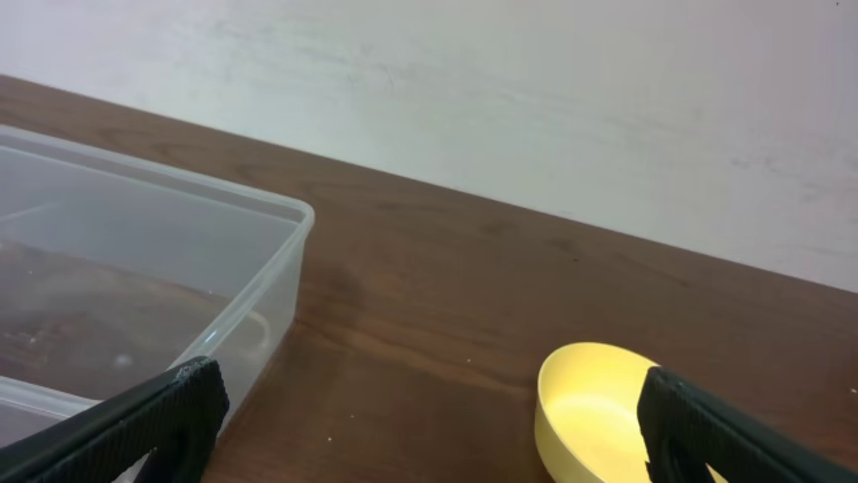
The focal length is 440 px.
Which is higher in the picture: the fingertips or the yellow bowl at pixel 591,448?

the fingertips

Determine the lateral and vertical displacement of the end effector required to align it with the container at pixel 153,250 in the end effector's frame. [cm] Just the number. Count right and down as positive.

-21.4, 7.6

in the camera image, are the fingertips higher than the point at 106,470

yes

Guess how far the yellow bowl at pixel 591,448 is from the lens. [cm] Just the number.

29.4

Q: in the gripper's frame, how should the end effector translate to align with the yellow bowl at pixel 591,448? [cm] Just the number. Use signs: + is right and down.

11.2, 18.0

